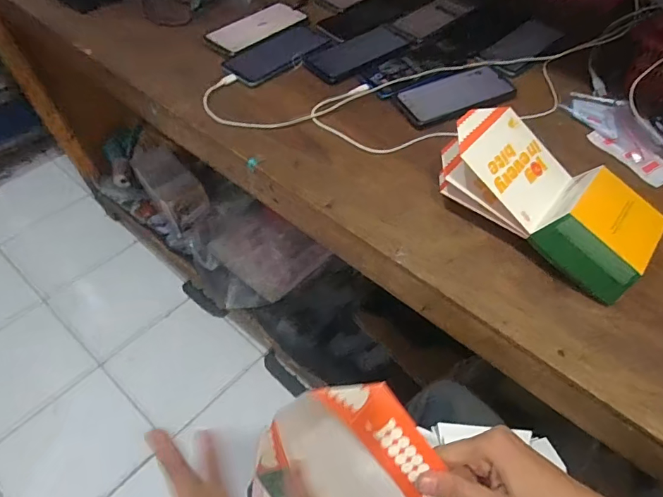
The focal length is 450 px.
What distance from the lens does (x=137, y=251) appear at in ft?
5.179

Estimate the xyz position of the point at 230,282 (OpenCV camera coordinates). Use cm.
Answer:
(-25.7, 8.9, 123.9)

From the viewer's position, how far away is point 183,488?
0.262 m

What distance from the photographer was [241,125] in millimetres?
619

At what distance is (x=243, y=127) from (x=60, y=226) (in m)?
1.374

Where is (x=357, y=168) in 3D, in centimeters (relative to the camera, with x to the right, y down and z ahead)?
(3.7, -10.2, 57.6)

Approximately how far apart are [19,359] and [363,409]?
1.373 m

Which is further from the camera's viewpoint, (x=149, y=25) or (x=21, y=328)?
(x=21, y=328)

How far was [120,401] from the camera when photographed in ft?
4.200

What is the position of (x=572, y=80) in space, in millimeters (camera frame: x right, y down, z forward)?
(369, -257, 646)

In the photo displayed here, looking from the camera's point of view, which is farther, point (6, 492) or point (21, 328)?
point (21, 328)

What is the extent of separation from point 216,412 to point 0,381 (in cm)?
58.7

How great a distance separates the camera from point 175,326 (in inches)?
55.66

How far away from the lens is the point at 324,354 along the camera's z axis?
1158 mm

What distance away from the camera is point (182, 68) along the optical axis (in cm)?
71.4

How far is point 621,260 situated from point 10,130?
1975 millimetres

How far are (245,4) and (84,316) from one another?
1.038 meters

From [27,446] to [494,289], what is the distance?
125.7 cm

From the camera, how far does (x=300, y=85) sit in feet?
2.157

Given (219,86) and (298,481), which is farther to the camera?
(219,86)

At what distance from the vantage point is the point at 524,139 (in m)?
0.472

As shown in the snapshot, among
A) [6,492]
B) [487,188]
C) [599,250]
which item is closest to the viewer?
[599,250]

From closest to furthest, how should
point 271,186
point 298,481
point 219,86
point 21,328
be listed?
1. point 298,481
2. point 271,186
3. point 219,86
4. point 21,328
